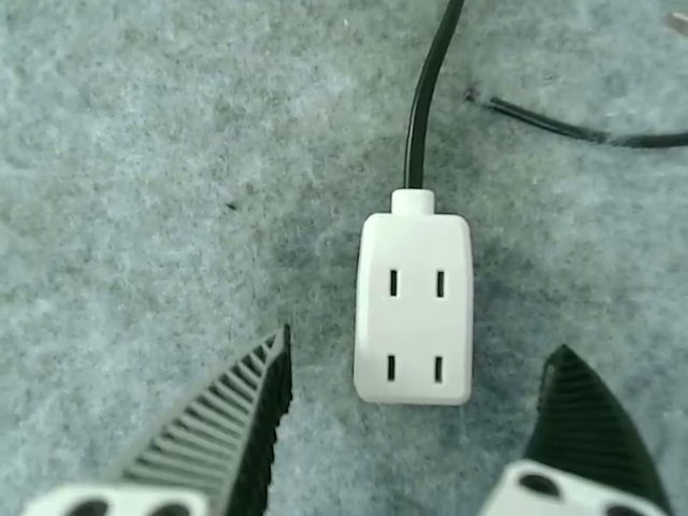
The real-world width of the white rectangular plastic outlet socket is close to 28 mm.
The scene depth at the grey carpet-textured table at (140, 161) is 147 mm.
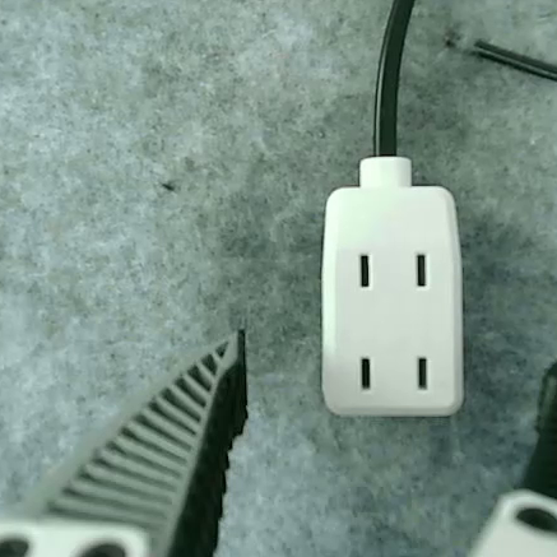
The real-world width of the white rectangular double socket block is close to 27 mm.
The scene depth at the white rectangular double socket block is 115 mm.
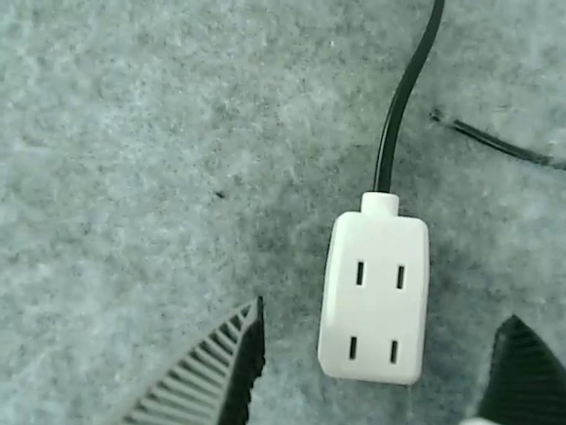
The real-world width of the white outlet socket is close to 29 mm.
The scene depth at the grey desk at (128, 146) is 151 mm.
